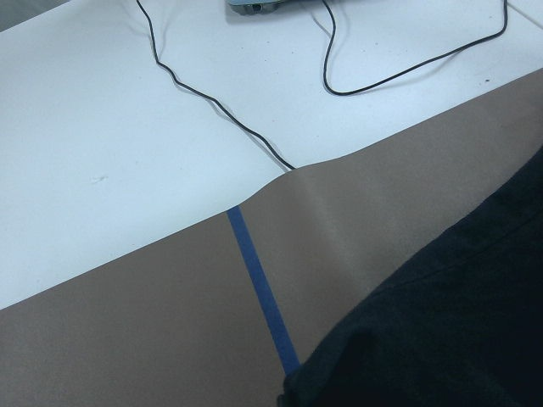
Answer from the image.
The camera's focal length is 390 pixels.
Relative to the camera, point (131, 326) sits at a depth of 26.9 centimeters.
From the lens, point (203, 153) is about 48.4 centimeters away.
Looking through the camera, point (134, 27) is about 66.8 centimeters away.
Point (215, 162) appears at a camera distance of 47.2 centimeters.
Measured from the camera, point (89, 376) is 25.8 centimeters away.
Point (98, 91) appears at a camera distance of 59.7 centimeters.
Point (97, 100) appears at a camera distance of 58.5 centimeters.
The vector from point (131, 326) to point (97, 100) has a length of 42.7 centimeters.
